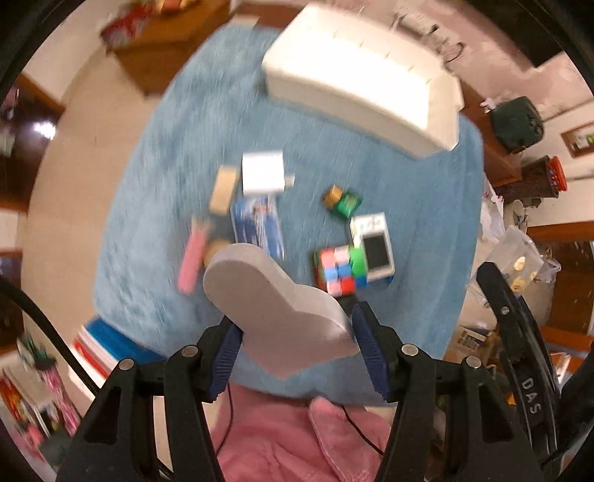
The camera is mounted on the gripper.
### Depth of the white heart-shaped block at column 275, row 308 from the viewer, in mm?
Somewhere near 90 mm.

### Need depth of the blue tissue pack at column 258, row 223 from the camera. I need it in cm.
Looks like 28.8 cm.

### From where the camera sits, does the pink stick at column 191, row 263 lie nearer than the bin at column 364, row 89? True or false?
True.

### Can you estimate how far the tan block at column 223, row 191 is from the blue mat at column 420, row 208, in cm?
roughly 31.4 cm

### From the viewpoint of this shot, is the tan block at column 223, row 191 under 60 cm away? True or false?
True.

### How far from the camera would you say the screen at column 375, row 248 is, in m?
0.319 m, roughly.

